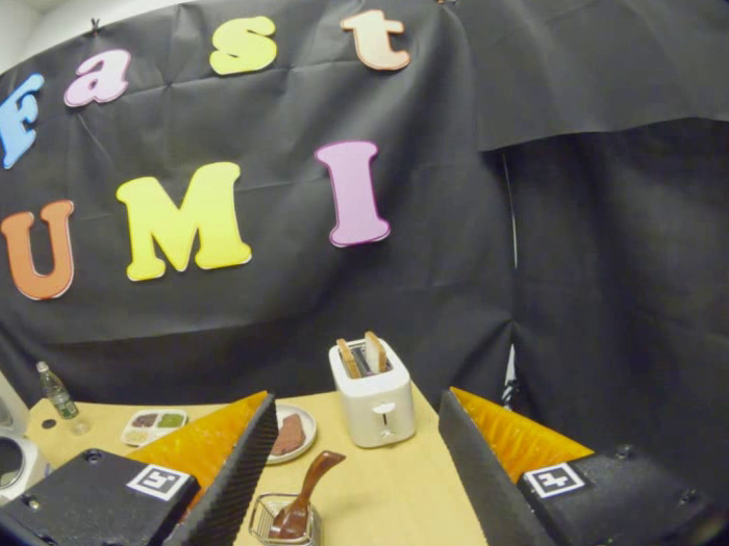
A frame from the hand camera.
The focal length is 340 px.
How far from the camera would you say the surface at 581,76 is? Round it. about 20 in
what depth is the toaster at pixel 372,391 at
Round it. about 20 in
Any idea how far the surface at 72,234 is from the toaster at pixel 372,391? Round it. about 36 in
